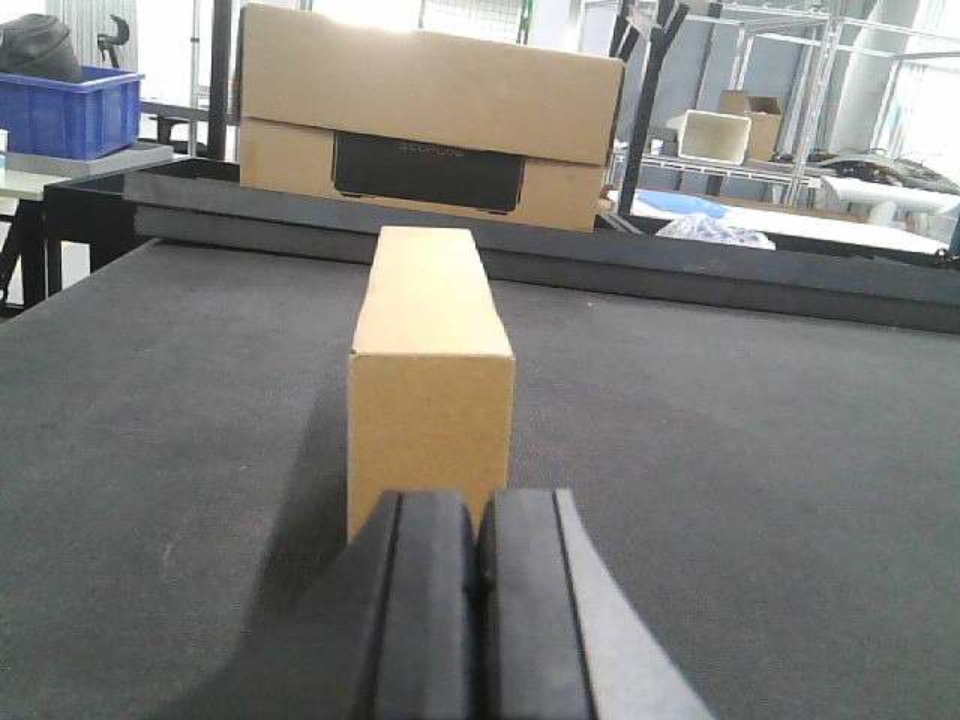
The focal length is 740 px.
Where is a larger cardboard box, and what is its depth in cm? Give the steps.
Position in the image: (435, 120)
Opposite edges: (239, 93), (610, 150)
Size in pixels = √((610 − 239)² + (150 − 93)²) = 375 px
Physical size ≈ 47.5 cm
Distance = focal length × physical size ÷ size in pixels = 740 × 47.5 ÷ 375 = 93.7 cm
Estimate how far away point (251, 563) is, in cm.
36.9
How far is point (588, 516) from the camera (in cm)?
45.7
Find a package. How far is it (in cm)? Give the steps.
Position in the image: (431, 383)
Opposite edges: (348, 383), (513, 383)
Size in pixels = 513 − 348 = 165 px
Physical size ≈ 5.9 cm
Distance = focal length × physical size ÷ size in pixels = 740 × 5.9 ÷ 165 = 26.5 cm
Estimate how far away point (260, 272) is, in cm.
87.3
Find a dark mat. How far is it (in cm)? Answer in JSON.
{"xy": [750, 450], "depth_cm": 58.2}
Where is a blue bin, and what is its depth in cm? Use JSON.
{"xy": [68, 108], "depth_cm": 149.4}
